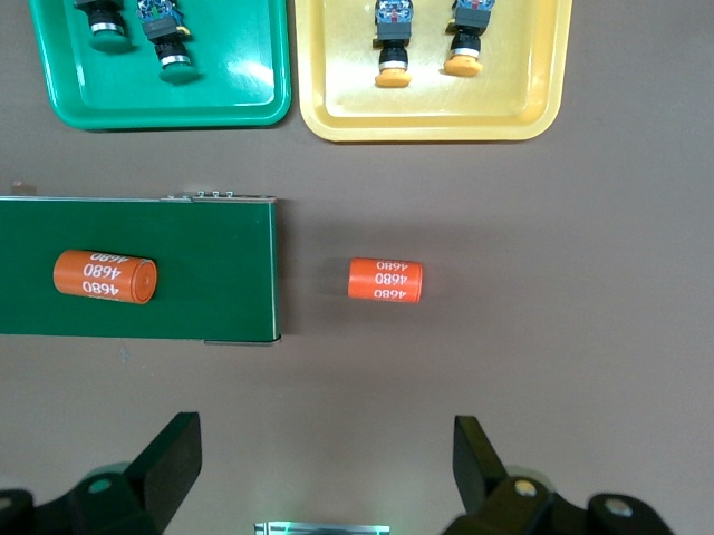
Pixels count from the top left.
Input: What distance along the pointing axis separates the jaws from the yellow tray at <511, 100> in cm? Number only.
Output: 32.1
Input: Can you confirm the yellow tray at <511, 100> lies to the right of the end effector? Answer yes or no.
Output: yes
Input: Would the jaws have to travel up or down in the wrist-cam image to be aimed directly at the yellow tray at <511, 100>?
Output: up
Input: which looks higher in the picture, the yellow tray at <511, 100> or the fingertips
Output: the yellow tray at <511, 100>
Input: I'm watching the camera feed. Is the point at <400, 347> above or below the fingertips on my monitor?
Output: above
